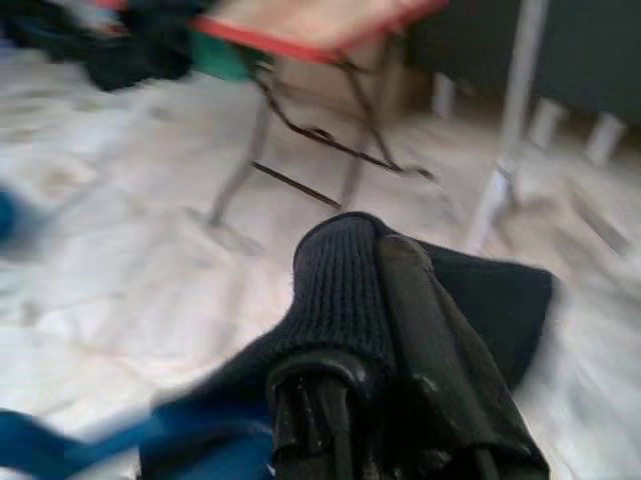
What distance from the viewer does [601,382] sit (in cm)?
85.2

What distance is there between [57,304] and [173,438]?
1214 mm

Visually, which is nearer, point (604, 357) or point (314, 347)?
point (314, 347)

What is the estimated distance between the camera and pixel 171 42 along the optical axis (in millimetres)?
568

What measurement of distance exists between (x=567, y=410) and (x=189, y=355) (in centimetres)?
82.8

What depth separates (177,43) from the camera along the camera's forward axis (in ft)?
1.89

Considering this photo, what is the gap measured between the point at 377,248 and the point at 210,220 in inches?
50.12

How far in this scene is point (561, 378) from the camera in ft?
2.83

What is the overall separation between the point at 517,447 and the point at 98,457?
0.10 metres

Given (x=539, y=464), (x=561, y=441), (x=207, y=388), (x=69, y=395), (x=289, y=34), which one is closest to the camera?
(x=539, y=464)

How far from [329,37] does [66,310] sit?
40.62 inches

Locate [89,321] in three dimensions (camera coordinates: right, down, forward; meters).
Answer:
(-0.601, 0.230, 1.057)

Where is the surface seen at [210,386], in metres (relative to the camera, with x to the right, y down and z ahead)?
(-0.023, 0.033, 0.087)

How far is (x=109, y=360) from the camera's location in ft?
3.18

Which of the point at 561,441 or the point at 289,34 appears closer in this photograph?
the point at 289,34

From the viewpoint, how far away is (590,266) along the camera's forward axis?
105.6 centimetres

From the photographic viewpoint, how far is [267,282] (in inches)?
43.24

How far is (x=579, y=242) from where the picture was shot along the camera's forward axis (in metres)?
1.12

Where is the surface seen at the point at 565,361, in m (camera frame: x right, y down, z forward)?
(0.542, 0.282, 0.885)

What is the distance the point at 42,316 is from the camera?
1081mm

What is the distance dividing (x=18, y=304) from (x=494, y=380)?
1.36 meters

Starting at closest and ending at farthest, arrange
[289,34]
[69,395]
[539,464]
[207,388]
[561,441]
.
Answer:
[539,464] < [207,388] < [289,34] < [561,441] < [69,395]

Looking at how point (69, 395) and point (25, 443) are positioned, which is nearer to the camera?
point (25, 443)
